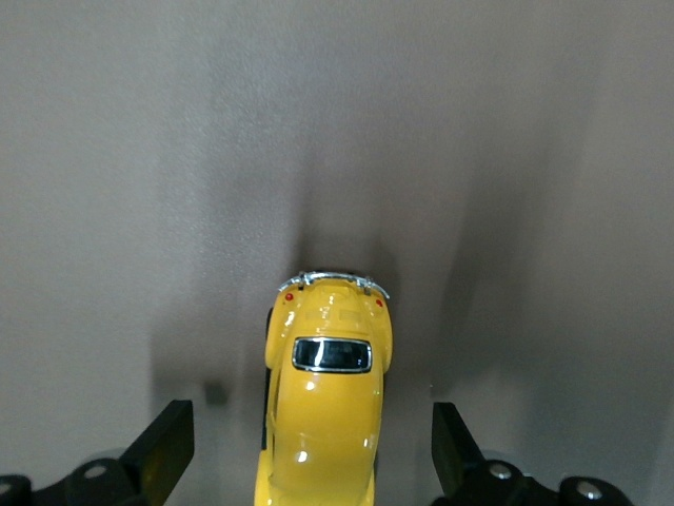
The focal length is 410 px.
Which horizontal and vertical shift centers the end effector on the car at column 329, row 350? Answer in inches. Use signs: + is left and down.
-0.3, -1.4
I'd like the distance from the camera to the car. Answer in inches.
5.0
